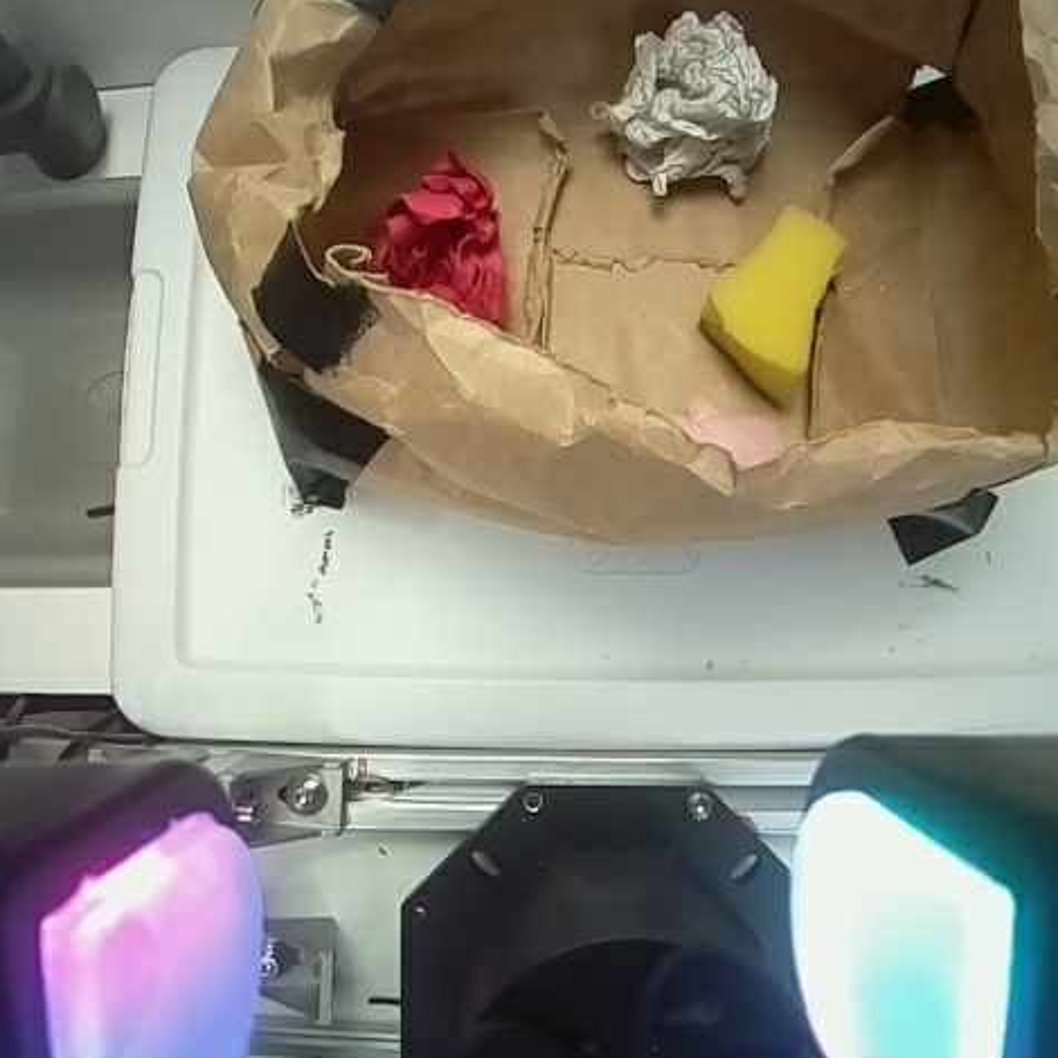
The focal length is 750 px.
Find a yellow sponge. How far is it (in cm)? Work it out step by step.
Pixel: (759, 309)
Edge pixels: (736, 362), (845, 241)
Span in pixels = sqrt((845 - 736)^2 + (362 - 241)^2) = 163 px
Actual span ≈ 5.7 cm
Distance from the camera = focal length * actual span / span in pixels = 750 * 5.7 / 163 = 26.2 cm
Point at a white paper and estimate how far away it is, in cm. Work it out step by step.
Pixel: (696, 106)
Edge pixels: (625, 156), (764, 71)
Span in pixels = sqrt((764 - 625)^2 + (156 - 71)^2) = 163 px
Actual span ≈ 5.8 cm
Distance from the camera = focal length * actual span / span in pixels = 750 * 5.8 / 163 = 26.7 cm
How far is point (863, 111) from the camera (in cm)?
29.4
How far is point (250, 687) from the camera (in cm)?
29.0
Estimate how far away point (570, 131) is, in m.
0.300
